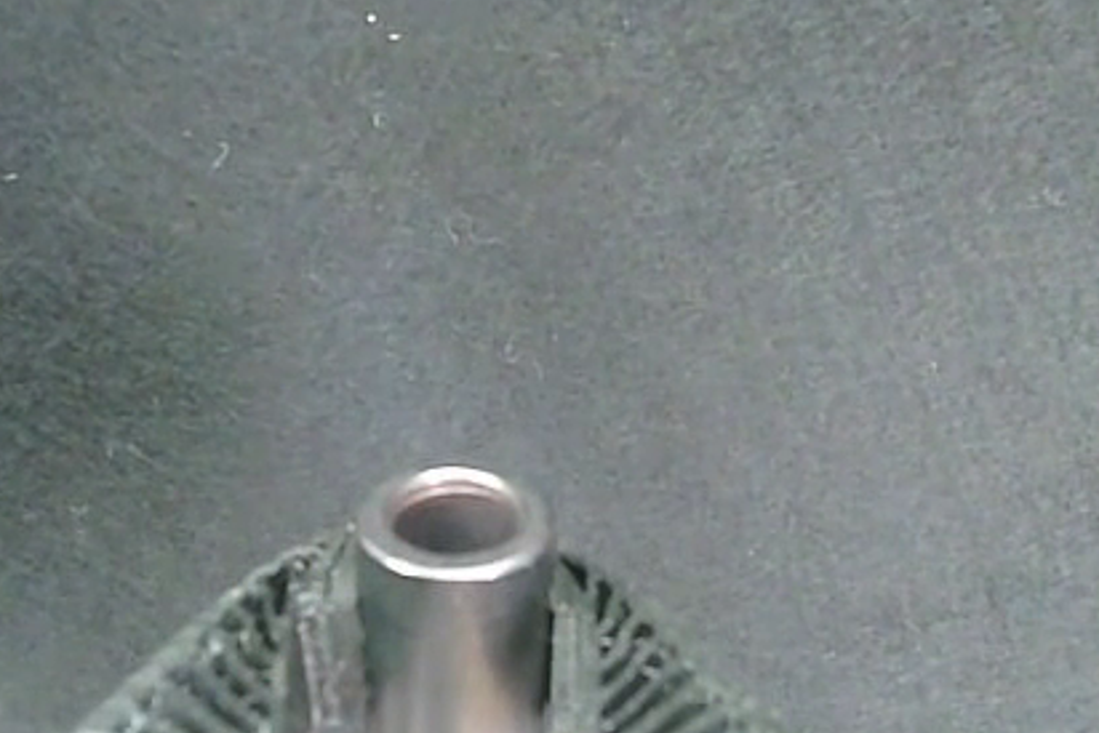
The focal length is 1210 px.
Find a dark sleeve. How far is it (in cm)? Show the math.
Pixel: (454, 657)
Edge pixels: (366, 658), (548, 658)
Size in the image = 548 - 366 = 182 px
Real size: about 1.8 cm
Depth = focal length * real size / size in the image = 1210 * 1.8 / 182 = 12.0 cm
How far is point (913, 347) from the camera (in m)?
0.195
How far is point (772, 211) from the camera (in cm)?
18.9
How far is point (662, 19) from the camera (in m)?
0.182
